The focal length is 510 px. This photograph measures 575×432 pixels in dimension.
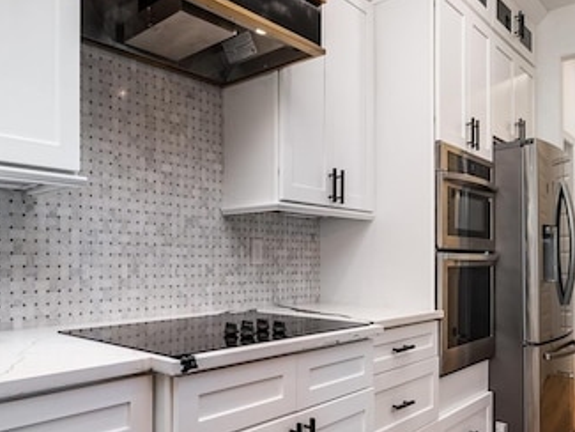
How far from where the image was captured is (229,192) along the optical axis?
225 cm

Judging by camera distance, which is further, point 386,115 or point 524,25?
point 524,25

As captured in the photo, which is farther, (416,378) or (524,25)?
(524,25)

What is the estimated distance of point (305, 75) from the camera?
7.53 feet

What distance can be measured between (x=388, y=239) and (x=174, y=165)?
122 centimetres

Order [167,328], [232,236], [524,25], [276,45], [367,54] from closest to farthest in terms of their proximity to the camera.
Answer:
1. [167,328]
2. [276,45]
3. [232,236]
4. [367,54]
5. [524,25]

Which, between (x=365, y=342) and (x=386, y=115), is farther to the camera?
(x=386, y=115)

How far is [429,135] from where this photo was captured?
270 centimetres

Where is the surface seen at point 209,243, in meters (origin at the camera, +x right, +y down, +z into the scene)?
(-0.35, 0.12, 2.20)

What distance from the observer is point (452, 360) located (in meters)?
2.66

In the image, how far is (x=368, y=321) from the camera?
200 cm

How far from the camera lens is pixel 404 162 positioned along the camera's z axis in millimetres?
2749

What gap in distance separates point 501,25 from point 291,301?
7.38ft

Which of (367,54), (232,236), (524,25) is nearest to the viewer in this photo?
(232,236)

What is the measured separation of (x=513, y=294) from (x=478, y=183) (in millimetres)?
652

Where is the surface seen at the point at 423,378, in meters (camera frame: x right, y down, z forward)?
(0.58, 0.73, 2.43)

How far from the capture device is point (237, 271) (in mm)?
2344

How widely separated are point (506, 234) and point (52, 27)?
264 cm

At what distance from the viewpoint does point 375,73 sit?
285cm

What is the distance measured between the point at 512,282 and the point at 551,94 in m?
1.77

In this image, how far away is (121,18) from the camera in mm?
1661

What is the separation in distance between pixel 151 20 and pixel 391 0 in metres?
1.56

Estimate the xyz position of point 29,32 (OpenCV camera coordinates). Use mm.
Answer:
(-665, -473, 1237)
